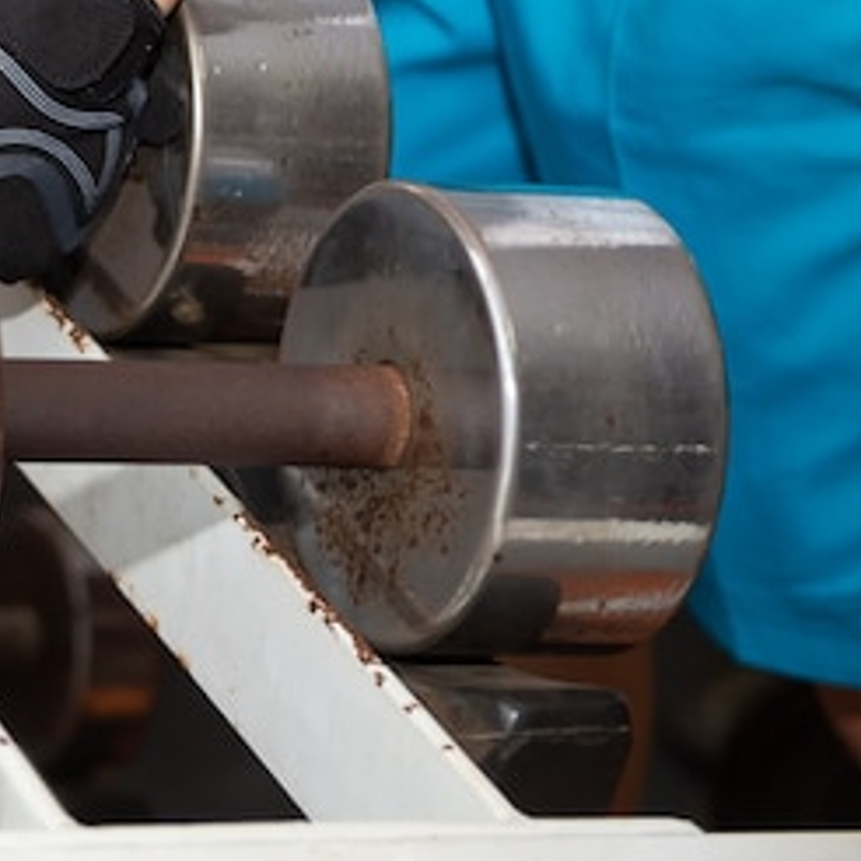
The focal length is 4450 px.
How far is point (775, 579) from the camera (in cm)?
150.3
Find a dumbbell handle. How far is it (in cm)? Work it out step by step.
Position in the image: (208, 411)
Opposite edges: (1, 407), (414, 418)
Size in pixels = sqrt((414 - 1)^2 + (418 - 407)^2) = 413 px
True size: about 11.9 cm
Depth = focal length * true size / size in pixels = 4450 * 11.9 / 413 = 128.2 cm
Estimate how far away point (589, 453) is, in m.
1.265
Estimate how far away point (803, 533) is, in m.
1.492
